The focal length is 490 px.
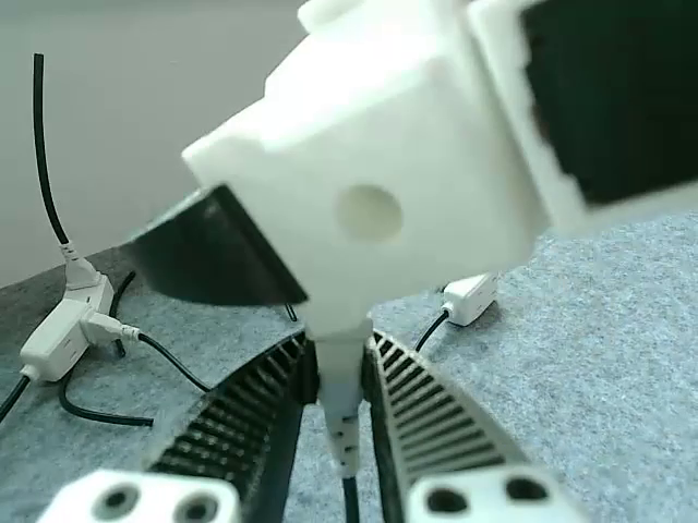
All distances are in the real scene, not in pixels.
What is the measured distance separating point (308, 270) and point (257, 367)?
38 millimetres

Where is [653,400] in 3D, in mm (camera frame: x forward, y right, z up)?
(277, 171, -77)

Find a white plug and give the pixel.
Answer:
(340, 424)

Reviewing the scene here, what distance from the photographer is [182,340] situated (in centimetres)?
34.6

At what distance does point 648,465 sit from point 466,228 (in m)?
0.238

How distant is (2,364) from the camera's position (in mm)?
331

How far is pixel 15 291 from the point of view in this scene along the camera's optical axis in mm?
412

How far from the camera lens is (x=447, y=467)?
0.261 feet

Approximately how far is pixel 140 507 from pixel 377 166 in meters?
0.058

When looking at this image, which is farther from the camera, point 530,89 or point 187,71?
point 187,71

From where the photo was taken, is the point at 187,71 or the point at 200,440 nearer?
the point at 200,440

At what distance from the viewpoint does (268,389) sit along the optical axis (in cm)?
10.2

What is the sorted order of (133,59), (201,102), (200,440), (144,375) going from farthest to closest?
1. (201,102)
2. (133,59)
3. (144,375)
4. (200,440)

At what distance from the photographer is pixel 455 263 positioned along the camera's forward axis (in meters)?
0.075

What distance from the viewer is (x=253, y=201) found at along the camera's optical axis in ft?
0.244

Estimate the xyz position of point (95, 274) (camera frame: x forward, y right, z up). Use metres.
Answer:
(0.372, -0.191, -0.009)

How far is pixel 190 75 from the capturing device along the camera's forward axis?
1.536 ft

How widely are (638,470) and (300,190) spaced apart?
9.78 inches
